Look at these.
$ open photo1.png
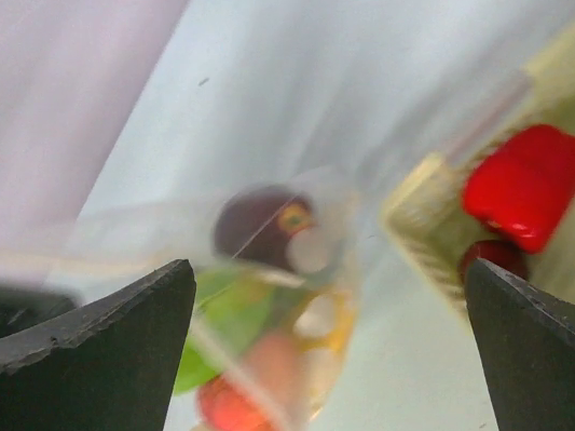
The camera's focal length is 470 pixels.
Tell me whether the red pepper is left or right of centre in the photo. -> right
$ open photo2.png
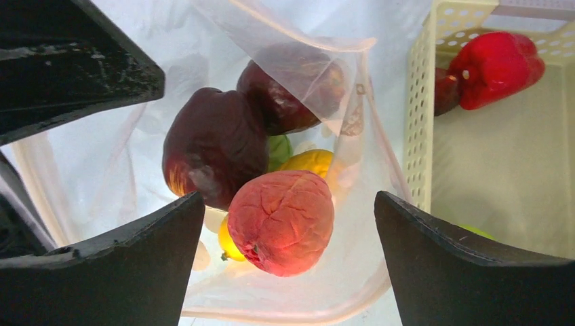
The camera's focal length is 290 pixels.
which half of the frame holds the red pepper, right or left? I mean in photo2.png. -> right
